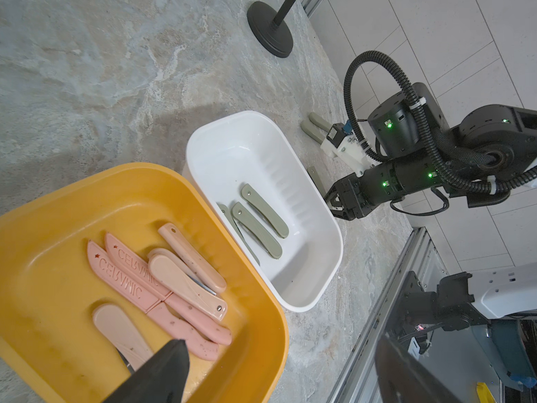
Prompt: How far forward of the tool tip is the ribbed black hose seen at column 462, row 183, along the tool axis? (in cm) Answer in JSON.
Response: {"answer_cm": 18.9}

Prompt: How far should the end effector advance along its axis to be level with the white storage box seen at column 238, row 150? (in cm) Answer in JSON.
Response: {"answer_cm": 29.8}

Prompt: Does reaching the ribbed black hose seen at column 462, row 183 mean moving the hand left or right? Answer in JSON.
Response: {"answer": "right"}

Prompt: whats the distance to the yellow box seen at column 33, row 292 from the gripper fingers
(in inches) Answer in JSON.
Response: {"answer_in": 8.9}

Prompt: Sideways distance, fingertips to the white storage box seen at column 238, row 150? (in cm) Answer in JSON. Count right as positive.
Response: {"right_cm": -7.3}

